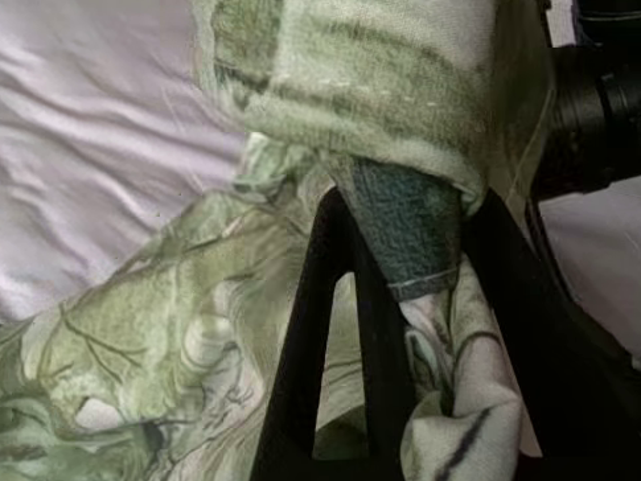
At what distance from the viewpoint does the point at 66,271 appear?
0.585m

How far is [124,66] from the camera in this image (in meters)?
0.731

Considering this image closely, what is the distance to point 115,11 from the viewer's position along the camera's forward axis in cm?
77.0

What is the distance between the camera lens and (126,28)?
0.762 m

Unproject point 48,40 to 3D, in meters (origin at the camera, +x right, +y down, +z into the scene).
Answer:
(-0.225, -0.165, 0.713)

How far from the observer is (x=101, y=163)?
0.659 m

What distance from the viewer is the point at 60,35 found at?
0.723 m

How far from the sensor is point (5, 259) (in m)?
0.574

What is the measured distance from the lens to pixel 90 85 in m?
0.703

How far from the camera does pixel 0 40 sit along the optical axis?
69.1 cm
